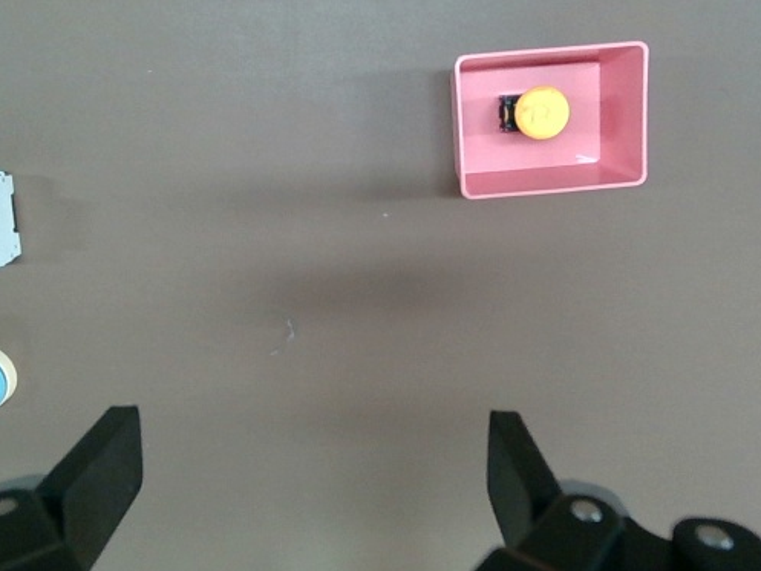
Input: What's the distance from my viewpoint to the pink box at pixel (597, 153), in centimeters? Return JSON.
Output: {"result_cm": 51.8}
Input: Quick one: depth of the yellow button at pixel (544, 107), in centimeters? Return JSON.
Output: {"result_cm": 43.0}
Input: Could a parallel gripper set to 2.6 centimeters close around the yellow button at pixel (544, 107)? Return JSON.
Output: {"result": false}
